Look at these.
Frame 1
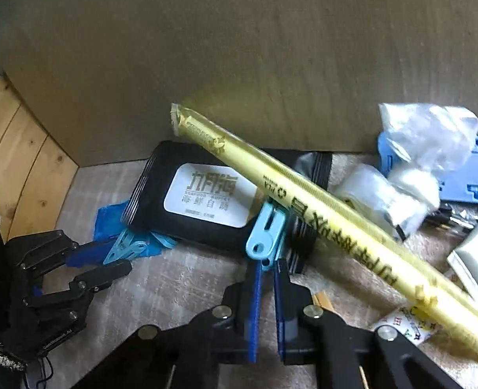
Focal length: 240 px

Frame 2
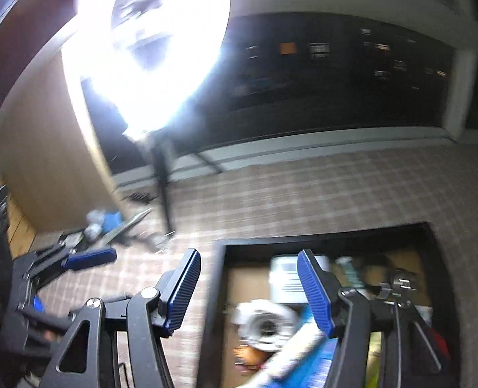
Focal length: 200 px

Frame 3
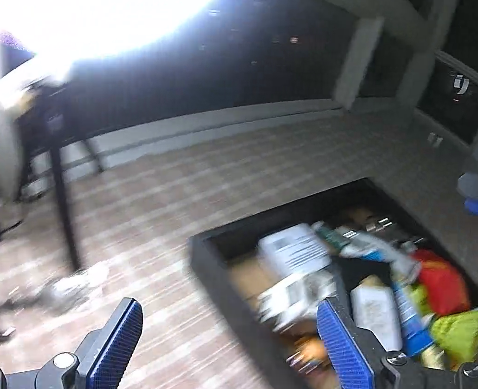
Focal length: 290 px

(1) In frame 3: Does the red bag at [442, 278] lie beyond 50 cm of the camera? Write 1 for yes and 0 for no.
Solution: 0
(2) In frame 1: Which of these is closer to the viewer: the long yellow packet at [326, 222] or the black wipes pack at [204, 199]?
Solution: the long yellow packet
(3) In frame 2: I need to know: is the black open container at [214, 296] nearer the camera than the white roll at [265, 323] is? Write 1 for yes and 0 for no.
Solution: 0
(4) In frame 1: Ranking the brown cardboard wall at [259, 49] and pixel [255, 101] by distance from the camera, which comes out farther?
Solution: pixel [255, 101]
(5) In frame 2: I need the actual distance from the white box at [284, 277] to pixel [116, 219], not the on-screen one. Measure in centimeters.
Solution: 37.2 cm
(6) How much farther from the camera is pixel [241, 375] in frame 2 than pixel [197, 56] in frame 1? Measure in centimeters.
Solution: 2.4 cm
